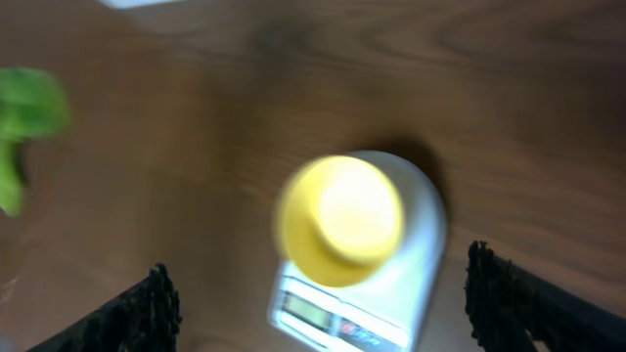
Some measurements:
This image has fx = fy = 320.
In gripper-forward terms, how far away is the display @ [298, 307] from the tips in mm?
186 millimetres

Which way should you move, and how far in each direction, so you point directly at the display @ [298, 307] in mm?
14 millimetres left and 209 millimetres down

Need to align with the scale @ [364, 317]: what's my horizontal and vertical correction in mm?
53 millimetres right and 188 millimetres down

Looking down the gripper's axis, how far ahead of the tips is the scale in mm?
155 millimetres

